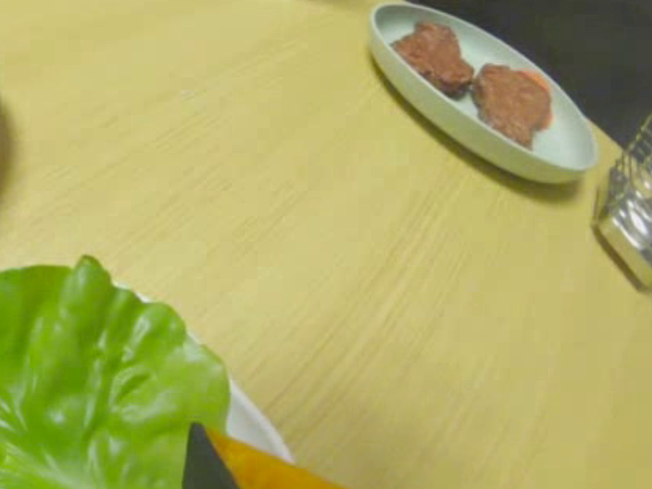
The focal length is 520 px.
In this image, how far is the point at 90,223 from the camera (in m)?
0.20

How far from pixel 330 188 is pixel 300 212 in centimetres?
2.8

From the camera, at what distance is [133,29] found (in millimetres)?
301

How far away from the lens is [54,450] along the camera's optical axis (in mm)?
118

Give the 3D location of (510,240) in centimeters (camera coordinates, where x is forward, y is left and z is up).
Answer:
(30.1, -11.6, 0.3)

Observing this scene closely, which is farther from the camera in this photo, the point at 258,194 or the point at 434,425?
the point at 258,194

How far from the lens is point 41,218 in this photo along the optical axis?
0.618 ft

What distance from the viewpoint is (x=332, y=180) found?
0.879ft

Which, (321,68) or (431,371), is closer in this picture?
(431,371)

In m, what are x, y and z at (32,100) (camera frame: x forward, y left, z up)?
(0.229, 0.146, 0.090)

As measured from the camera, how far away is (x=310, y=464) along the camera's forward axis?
0.17 m

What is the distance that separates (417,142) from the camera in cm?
32.3

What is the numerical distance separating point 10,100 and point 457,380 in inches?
10.71

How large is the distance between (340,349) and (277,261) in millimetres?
50

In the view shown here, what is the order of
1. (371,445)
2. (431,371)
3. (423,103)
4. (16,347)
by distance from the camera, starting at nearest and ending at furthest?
(16,347)
(371,445)
(431,371)
(423,103)

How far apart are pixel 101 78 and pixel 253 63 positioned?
0.10 meters

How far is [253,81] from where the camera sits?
0.989 ft

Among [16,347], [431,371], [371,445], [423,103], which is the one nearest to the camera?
[16,347]

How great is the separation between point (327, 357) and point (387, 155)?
0.491 ft

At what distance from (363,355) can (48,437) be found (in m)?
0.13

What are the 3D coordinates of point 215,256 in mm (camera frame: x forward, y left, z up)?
(211, 46, -6)

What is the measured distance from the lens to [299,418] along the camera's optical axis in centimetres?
18.3

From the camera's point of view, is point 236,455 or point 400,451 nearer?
point 236,455
